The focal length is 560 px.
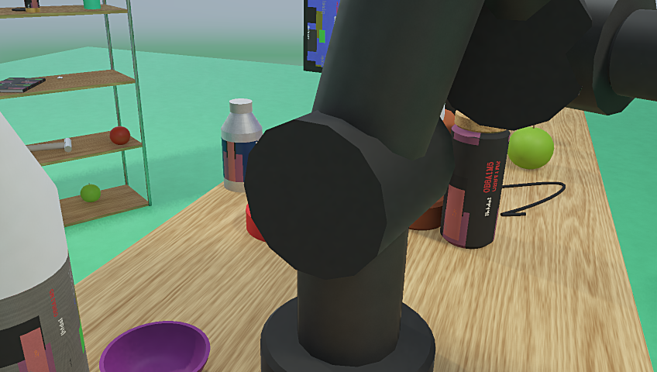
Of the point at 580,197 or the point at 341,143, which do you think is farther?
the point at 580,197

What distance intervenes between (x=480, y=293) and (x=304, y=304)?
225 millimetres

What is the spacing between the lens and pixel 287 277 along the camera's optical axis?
56.7 cm

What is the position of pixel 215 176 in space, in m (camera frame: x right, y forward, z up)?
(-0.559, 2.787, 0.048)

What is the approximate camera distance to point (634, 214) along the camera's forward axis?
8.155 ft

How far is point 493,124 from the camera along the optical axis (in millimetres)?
374

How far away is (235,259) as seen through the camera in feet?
1.959

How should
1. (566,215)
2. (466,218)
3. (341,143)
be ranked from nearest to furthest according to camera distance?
(341,143) → (466,218) → (566,215)

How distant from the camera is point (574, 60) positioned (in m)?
0.334

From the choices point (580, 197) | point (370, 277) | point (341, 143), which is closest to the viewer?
point (341, 143)

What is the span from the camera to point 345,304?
0.376 meters

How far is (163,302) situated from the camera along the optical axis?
1.709 ft

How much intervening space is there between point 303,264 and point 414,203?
0.080 meters

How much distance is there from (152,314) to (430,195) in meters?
0.283

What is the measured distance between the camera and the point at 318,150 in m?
0.322

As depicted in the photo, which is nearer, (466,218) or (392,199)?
(392,199)

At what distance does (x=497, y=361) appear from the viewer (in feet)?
1.496

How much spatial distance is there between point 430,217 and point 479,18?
0.336 metres

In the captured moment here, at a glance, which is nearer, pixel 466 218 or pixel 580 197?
pixel 466 218

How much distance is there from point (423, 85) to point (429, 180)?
2.91 inches

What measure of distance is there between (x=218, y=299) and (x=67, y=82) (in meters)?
1.947

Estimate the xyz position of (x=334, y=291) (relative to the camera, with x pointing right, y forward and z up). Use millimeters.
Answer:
(4, 373, -70)

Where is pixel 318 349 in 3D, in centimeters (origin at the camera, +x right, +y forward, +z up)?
(-0.7, 39.8, -11.5)
